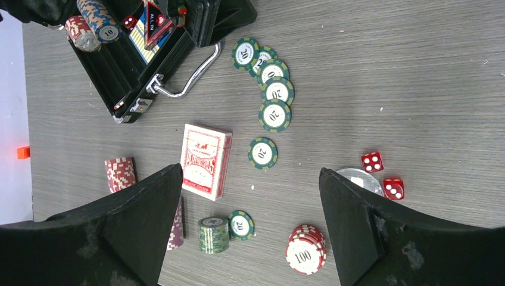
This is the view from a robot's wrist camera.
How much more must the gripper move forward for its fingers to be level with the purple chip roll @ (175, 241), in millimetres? about 42 mm
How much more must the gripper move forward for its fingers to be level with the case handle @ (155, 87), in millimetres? about 200 mm
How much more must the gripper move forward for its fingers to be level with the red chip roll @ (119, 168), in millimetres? about 143 mm
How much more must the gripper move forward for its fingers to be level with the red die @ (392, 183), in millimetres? about 45 mm
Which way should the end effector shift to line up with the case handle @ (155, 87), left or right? left
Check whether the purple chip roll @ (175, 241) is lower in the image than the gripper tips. yes
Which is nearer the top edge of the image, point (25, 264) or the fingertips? the fingertips
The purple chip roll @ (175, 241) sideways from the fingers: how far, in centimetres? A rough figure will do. 11 cm left
